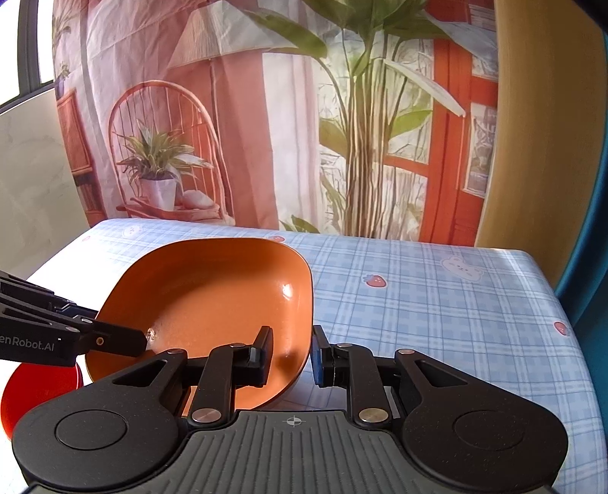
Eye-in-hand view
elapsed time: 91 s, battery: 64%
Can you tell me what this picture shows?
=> A black robot gripper is holding up an orange dish over a table with a checked cloth, with a red item at the left, another black robot arm reaching in, and a backdrop printed with a chair and plants behind.
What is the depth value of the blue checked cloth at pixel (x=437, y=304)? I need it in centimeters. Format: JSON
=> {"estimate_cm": 31}
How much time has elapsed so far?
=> 91 seconds
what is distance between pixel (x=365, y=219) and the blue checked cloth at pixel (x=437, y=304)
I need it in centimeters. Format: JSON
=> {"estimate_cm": 25}
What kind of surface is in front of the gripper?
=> It is a table covered with a light blue and white checked cloth.
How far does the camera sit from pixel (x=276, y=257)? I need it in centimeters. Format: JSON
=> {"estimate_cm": 20}
